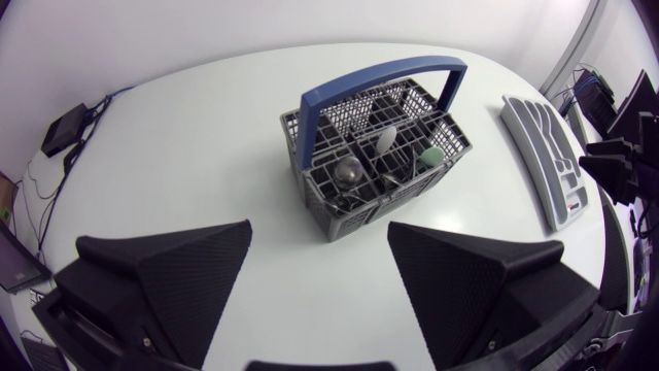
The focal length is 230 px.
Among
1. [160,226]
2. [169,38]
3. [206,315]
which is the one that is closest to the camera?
[206,315]

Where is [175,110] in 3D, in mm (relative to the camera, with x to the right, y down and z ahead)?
(-326, -130, 445)

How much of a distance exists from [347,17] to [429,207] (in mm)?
507

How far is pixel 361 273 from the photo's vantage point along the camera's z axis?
11.79 inches

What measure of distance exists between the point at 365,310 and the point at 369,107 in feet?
0.90

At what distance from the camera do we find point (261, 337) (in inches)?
9.79

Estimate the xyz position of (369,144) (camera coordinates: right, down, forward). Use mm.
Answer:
(56, -26, 260)

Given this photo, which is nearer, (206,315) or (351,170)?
(206,315)

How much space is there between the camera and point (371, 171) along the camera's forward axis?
0.815 ft

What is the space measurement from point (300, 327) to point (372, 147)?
251 mm

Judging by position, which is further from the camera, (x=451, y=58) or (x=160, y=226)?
(x=160, y=226)

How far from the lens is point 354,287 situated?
0.951 ft

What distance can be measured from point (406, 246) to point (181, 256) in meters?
0.09

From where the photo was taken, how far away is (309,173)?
0.783 feet

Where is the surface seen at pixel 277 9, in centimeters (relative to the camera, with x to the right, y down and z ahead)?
(-10.3, -38.5, 46.8)

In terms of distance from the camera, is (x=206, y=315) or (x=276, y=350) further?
(x=276, y=350)

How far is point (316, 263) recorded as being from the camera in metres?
0.31

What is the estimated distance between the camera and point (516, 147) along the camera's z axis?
1.393ft

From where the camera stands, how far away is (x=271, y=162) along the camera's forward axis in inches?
15.13

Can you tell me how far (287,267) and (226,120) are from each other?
0.30m

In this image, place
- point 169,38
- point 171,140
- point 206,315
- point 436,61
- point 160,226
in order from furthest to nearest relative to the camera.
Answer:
1. point 169,38
2. point 171,140
3. point 160,226
4. point 436,61
5. point 206,315

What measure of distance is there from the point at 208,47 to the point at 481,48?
0.95m

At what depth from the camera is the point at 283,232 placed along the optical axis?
1.073 ft
